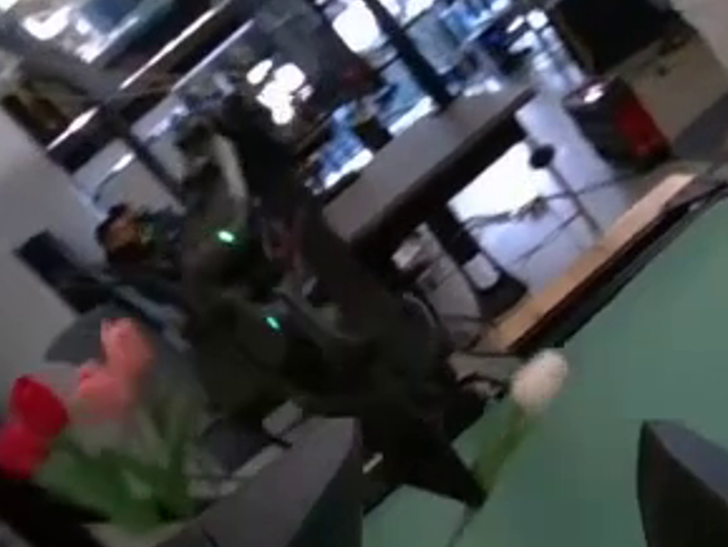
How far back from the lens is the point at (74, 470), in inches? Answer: ~25.1 in
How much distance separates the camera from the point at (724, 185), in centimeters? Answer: ~85.4 cm
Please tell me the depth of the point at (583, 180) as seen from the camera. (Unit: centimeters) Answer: ~379.5 cm
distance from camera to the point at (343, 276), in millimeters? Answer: ~780 mm
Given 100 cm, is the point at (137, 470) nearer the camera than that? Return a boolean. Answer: true
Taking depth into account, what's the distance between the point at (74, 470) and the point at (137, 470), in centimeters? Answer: ~4.8 cm
